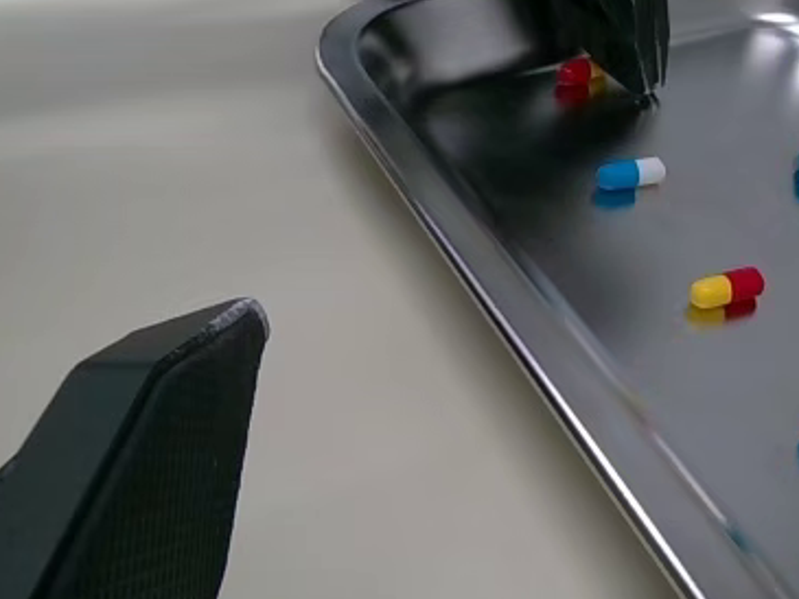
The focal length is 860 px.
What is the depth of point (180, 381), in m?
0.076
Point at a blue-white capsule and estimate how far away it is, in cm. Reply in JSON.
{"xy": [622, 173], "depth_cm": 24.0}
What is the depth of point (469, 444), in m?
0.183
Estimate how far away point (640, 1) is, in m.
0.262
